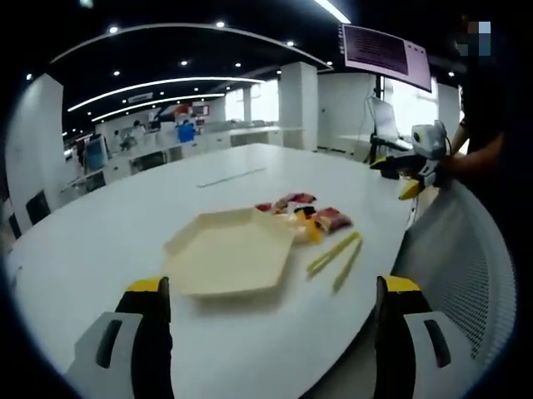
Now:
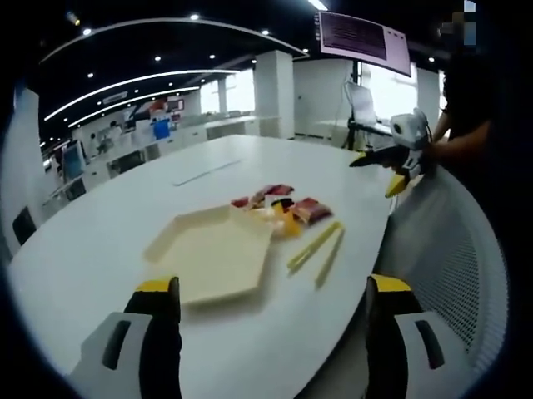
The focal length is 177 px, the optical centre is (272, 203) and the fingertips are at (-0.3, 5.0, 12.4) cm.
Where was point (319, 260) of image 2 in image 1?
[337, 267]
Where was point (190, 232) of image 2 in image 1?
[212, 231]
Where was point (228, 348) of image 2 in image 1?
[241, 344]
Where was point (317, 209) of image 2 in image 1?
[338, 218]
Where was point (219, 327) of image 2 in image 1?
[234, 322]
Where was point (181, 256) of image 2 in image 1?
[204, 252]
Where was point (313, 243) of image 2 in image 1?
[332, 250]
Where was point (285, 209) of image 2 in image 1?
[307, 216]
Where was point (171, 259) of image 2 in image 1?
[192, 254]
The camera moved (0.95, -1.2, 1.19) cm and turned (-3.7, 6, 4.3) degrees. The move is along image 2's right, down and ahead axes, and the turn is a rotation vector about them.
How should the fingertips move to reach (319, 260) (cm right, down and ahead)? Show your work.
In image 1: (337, 267)
Lens distortion: too large to triangulate
Depth by eye ≈ 25.7 cm
Right of the camera ≈ 7.2 cm
Down from the camera ≈ 9.0 cm
From the fingertips = (right, down, depth) − fingertips = (7.2, 9.0, 25.7) − (-0.3, 5.0, 12.4) = (7.5, 4.0, 13.3) cm
Would the fingertips close on that exact spot? no
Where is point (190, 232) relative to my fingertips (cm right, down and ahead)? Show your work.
In image 1: (212, 231)
Lens distortion: small
Corrected for the turn = (212, 231) rotated by (3.7, -6, -4.3) degrees = (193, 226)
Parallax in y = 226 − 232 = -6 px, too small to triangulate
Depth by eye ≈ 31.3 cm
Right of the camera ≈ -16.0 cm
Down from the camera ≈ 5.7 cm
From the fingertips = (right, down, depth) − fingertips = (-16.0, 5.7, 31.3) − (-0.3, 5.0, 12.4) = (-15.7, 0.7, 18.9) cm
Would the fingertips close on that exact spot? no
